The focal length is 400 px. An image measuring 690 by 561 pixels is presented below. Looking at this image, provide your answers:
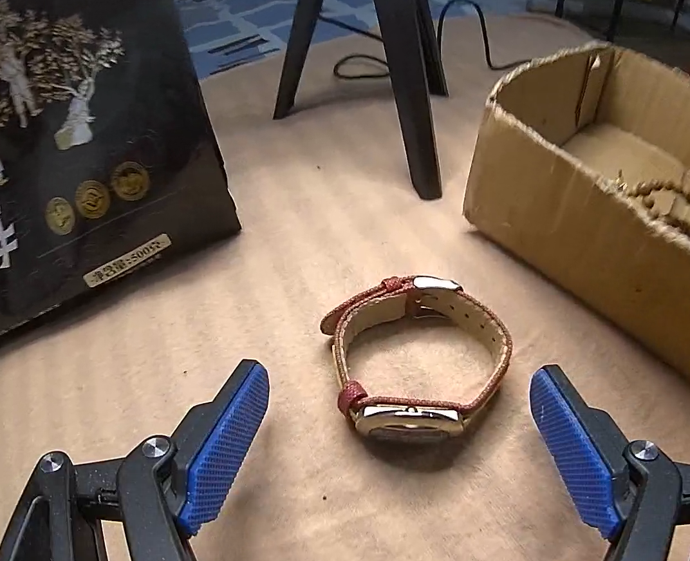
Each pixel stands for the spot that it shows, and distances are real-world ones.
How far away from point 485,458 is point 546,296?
0.072 m

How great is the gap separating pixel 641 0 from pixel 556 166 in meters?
2.094

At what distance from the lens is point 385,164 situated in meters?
0.211

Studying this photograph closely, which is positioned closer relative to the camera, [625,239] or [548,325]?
[625,239]

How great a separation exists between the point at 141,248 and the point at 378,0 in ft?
0.511

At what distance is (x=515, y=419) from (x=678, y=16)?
3.358m

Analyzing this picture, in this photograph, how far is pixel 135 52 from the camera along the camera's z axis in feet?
0.386

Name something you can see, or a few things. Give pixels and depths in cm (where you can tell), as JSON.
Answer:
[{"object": "black tripod", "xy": [382, 17], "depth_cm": 15.7}, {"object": "wooden bead string", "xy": [684, 210]}, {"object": "black snack bag", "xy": [47, 140]}, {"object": "red-strapped watch", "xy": [417, 359], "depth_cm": 13.8}, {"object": "cardboard box", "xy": [639, 268], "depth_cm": 10.0}]

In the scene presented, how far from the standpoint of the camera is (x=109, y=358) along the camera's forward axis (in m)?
0.148

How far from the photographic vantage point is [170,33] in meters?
0.119

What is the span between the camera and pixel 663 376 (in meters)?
0.115

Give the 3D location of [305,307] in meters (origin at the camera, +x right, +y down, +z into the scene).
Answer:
(-0.016, 0.011, 0.157)

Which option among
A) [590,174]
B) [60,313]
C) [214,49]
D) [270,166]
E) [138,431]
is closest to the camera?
[590,174]

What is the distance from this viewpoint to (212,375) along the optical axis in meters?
0.141

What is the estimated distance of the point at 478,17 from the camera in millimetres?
384

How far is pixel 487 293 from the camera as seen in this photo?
153mm

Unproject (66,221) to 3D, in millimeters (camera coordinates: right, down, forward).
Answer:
(-122, -23, 139)

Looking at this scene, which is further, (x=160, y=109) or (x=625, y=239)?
(x=160, y=109)
